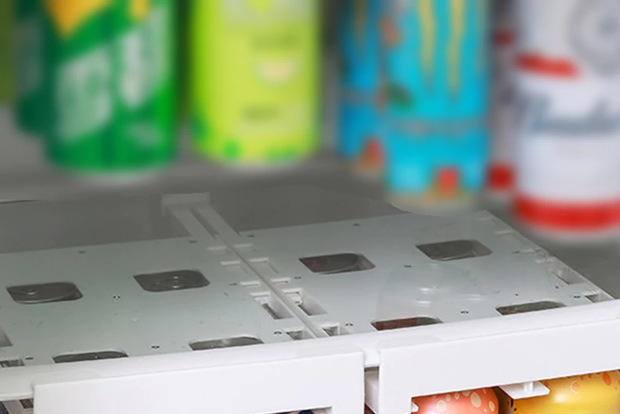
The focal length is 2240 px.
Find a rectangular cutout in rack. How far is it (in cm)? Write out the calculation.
Location: (454, 249)
Edges: (420, 250), (489, 249)
Apparent size = √((489 - 420)² + (250 - 249)²) = 69 px
True size ≈ 4.1 cm
Depth = focal length · true size / apparent size = 2240 · 4.1 / 69 = 133.1 cm
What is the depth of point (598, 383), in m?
1.235
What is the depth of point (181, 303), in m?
1.254
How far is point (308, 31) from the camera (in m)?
1.034
